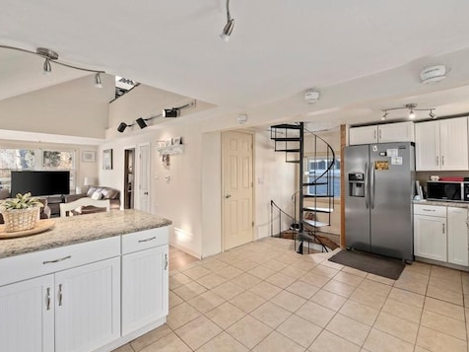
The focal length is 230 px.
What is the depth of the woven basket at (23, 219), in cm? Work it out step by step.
Edges: (3, 221), (40, 216)
True span ≈ 26.7 cm
Span in pixels = √((40 - 3)² + (221 - 216)²) = 37 px
Distance from the camera = focal length · true span / span in pixels = 230 · 26.7 / 37 = 166.0 cm
